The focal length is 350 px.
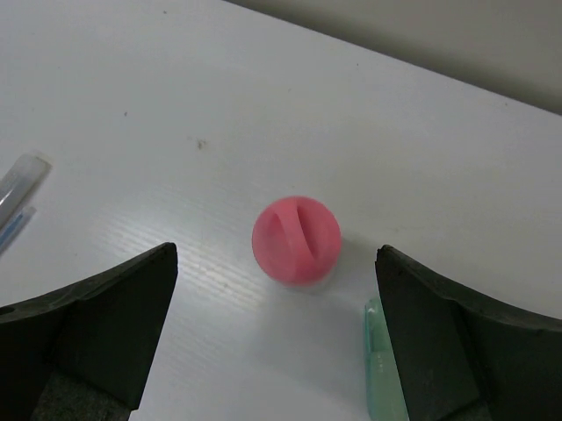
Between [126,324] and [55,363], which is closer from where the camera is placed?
[55,363]

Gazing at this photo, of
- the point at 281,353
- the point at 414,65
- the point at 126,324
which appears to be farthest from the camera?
the point at 414,65

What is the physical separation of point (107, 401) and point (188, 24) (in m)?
0.340

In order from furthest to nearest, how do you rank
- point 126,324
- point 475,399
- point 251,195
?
point 251,195
point 126,324
point 475,399

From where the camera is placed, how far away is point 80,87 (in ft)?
1.084

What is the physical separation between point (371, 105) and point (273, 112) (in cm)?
8.6

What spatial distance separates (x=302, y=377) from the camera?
10.07 inches

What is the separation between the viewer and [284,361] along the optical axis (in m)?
0.259

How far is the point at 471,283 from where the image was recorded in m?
0.261

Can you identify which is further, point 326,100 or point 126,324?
point 326,100

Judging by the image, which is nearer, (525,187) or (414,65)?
(525,187)

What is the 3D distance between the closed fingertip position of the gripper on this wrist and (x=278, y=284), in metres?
0.130

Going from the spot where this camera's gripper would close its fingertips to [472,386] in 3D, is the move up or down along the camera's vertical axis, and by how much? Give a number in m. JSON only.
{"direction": "down", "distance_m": 0.018}

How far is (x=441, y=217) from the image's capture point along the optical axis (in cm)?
27.4

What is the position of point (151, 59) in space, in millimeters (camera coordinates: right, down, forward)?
(-133, -144, 331)

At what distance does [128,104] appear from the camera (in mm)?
321

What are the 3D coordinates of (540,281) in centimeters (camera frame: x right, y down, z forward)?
(19.0, 5.6, 25.7)

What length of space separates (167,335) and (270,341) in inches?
3.23

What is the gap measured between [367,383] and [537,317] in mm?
204

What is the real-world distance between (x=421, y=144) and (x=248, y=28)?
19.6 centimetres

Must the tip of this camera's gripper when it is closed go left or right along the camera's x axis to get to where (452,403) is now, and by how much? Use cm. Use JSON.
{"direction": "right", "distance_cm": 4.4}

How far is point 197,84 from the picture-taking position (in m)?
0.320

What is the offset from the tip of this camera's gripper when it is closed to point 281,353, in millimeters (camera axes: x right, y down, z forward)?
(0, 92, 112)

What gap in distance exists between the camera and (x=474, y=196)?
0.275 m

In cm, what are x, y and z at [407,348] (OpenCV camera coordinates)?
(3.8, 4.5, 10.9)

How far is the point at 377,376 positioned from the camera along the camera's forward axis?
0.245 meters

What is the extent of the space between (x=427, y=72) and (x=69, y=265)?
13.85 inches
